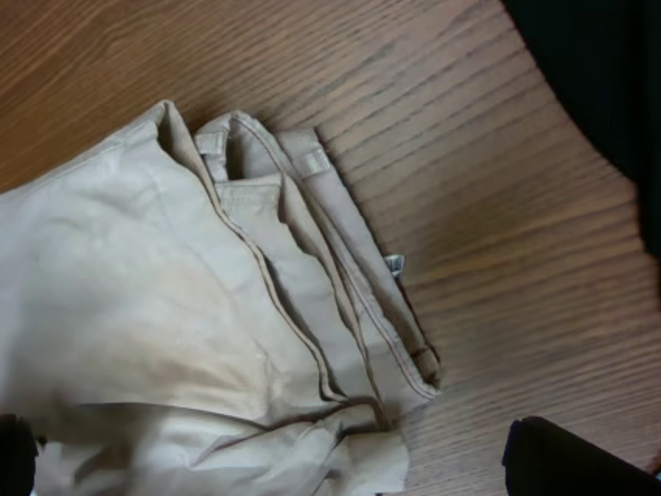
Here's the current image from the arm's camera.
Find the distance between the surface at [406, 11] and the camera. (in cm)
~27.6 centimeters.
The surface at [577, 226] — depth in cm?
~28.2 centimeters.
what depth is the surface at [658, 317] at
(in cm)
~28.3 centimeters.
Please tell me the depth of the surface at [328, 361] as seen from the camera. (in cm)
~29.1 centimeters.
